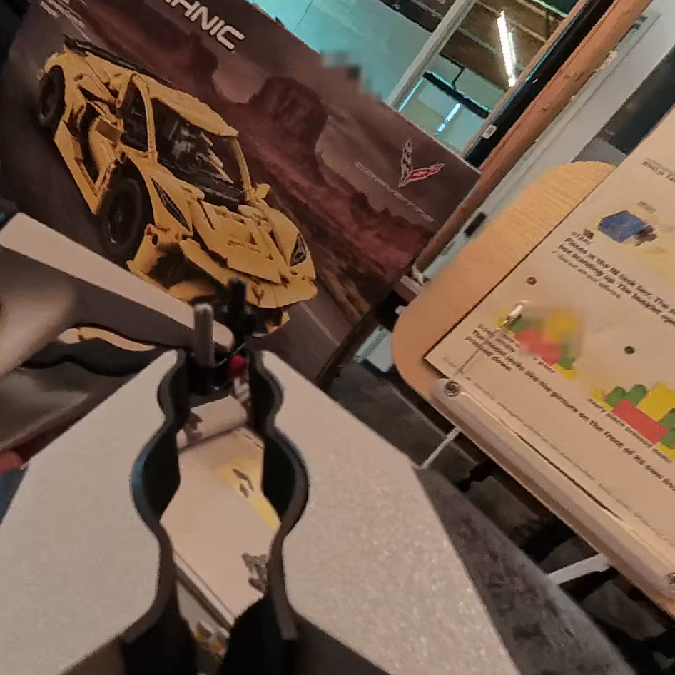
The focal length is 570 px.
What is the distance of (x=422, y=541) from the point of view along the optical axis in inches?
3.23

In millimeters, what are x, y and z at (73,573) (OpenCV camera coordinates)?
(-35, 32, 67)

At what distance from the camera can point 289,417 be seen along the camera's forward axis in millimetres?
107

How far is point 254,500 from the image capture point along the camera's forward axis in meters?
0.39

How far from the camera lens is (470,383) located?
47.6cm

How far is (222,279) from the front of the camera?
0.48 meters

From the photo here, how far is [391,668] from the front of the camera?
62 mm

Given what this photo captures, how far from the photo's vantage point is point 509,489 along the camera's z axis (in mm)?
3650

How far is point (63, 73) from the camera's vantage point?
0.48 metres

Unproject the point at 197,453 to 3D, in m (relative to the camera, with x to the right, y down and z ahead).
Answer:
(-0.102, 0.086, 0.392)

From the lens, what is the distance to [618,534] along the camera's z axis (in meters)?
0.42
